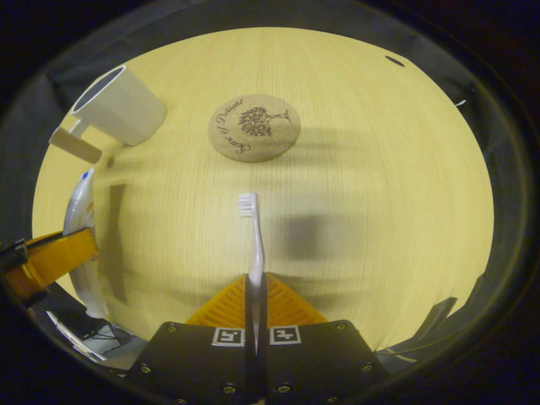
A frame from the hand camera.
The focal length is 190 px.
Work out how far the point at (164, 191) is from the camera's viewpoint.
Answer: 17.8 centimeters
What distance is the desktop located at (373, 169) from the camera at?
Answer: 17.2 centimeters
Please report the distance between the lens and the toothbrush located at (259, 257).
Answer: 15.7 centimeters
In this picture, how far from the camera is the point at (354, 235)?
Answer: 15.9 centimeters
